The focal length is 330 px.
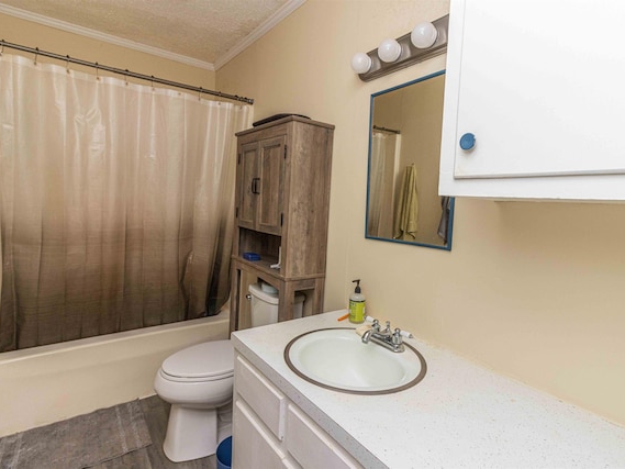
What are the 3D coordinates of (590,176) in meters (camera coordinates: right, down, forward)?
(0.47, -0.10, 0.54)

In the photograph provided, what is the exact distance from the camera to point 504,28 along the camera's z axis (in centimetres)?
64

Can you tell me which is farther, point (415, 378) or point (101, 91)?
point (101, 91)

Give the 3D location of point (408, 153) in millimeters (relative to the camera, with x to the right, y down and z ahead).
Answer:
(357, -303, 1219)

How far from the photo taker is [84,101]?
1.79 metres

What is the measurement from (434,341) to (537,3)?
3.18 ft

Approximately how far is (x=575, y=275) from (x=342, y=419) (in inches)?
26.6

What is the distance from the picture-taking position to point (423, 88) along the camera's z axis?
1149 millimetres

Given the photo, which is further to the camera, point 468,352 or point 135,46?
point 135,46

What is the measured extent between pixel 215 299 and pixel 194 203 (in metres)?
0.67

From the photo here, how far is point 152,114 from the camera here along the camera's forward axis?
1.97 meters

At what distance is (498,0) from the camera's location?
2.11 feet

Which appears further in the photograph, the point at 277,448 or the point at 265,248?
the point at 265,248

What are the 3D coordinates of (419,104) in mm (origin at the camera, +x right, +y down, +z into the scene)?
(382, -464, 1171)

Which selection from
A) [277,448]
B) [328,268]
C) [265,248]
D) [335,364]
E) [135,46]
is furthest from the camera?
[135,46]

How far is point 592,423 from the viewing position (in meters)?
0.76

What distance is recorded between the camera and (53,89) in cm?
171

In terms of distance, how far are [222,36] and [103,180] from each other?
124cm

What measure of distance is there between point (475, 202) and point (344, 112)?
74 centimetres

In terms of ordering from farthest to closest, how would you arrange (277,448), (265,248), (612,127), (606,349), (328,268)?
(265,248), (328,268), (277,448), (606,349), (612,127)

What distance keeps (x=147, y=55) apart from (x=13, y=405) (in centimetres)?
239

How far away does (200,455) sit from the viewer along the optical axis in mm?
1614

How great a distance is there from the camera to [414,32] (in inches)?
42.8
